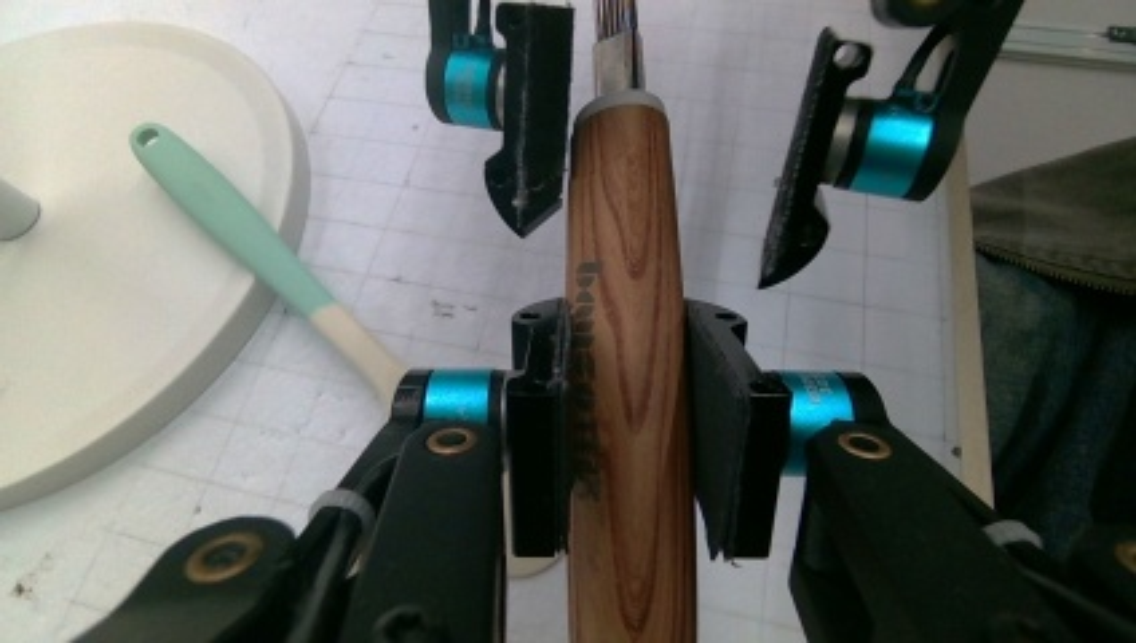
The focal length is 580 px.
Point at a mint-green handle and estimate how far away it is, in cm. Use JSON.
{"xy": [178, 167], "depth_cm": 19.9}
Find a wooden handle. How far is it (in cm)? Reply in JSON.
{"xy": [633, 502], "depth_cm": 7.3}
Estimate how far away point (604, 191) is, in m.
0.09
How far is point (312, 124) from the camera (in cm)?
23.7
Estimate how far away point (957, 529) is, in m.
0.06
